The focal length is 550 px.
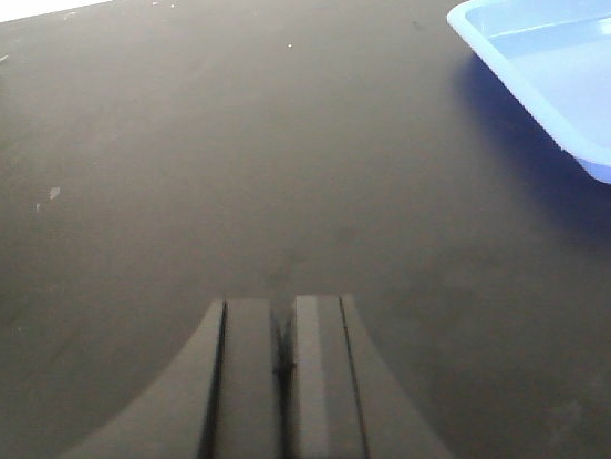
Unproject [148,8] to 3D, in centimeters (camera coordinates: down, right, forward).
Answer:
(-29.1, -20.6, 70.1)

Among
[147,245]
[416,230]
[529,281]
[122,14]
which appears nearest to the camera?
[529,281]

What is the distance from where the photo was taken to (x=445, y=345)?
251 millimetres

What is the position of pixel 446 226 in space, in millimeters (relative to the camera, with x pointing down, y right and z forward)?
(-2, 78, 307)

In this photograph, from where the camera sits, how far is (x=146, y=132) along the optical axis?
44.7 centimetres

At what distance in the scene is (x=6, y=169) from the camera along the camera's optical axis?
17.24 inches

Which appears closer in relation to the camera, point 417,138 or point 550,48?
point 417,138

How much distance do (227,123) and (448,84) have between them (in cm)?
17.6

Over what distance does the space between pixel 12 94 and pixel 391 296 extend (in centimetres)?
47.9

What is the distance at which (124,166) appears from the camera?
0.41m

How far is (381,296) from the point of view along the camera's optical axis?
277mm

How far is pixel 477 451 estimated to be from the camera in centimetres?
21.5

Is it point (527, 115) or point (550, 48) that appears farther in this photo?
point (550, 48)

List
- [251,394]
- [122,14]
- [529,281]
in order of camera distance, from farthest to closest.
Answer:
[122,14]
[529,281]
[251,394]

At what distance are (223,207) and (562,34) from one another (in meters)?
0.32

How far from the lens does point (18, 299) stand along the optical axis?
1.037 ft

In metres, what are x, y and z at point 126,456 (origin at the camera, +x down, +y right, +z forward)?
(0.027, -0.022, 0.067)

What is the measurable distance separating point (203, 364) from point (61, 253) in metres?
0.29

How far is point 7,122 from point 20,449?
1.197ft

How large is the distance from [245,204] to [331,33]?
270mm

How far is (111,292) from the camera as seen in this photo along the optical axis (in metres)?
0.31

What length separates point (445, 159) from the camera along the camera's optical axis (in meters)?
0.35

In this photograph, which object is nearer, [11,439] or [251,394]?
[251,394]
